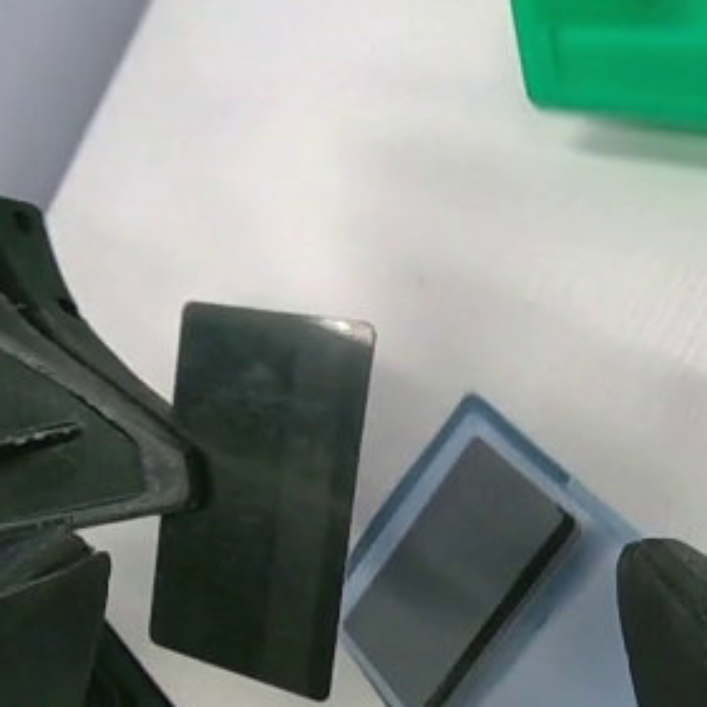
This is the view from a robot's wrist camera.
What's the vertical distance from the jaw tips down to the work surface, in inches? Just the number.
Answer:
6.4
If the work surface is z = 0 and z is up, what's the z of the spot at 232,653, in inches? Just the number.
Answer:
4.9
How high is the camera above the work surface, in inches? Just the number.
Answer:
10.7
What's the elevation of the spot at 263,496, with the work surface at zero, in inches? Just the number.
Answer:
5.2
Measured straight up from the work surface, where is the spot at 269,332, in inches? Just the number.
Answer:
5.5
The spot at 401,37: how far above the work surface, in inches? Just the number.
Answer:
0.0
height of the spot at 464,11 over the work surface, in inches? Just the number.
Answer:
0.0
